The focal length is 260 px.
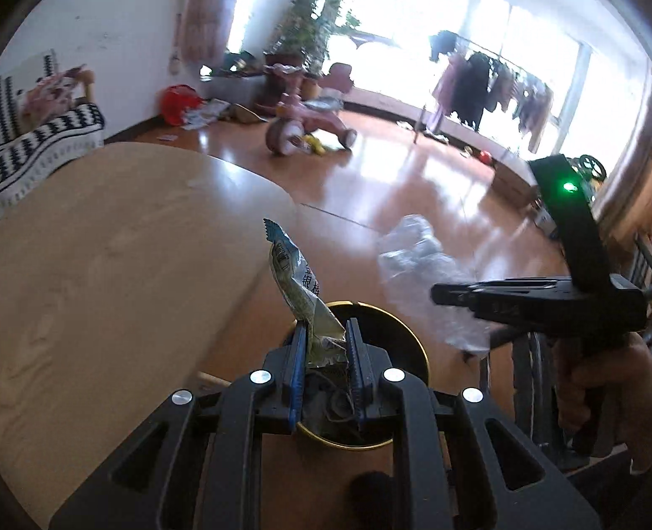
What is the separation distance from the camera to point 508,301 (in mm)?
117

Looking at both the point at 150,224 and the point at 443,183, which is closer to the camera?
the point at 150,224

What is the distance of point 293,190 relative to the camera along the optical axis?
1146mm

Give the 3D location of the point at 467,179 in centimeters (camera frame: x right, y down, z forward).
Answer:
(119.0, -72.2, 185.4)

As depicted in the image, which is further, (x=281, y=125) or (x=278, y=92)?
(x=278, y=92)

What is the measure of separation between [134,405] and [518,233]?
6.529ft

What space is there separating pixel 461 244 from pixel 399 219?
339mm

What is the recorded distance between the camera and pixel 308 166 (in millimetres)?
1360

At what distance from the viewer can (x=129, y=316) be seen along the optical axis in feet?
0.507

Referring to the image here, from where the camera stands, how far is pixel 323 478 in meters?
0.418

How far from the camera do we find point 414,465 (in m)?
0.041

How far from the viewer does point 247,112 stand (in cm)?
168.2

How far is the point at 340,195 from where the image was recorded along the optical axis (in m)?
1.192

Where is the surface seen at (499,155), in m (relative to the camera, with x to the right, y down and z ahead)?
(2.121, -1.331, 2.416)

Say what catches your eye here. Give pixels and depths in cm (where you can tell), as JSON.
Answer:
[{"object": "desk", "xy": [113, 252], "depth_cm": 19.0}, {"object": "crumpled blue-and-silver snack wrapper", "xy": [298, 285]}]

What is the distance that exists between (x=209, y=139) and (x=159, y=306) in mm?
1713

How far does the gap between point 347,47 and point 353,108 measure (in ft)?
2.605

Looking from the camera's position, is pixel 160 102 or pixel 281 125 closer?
pixel 281 125
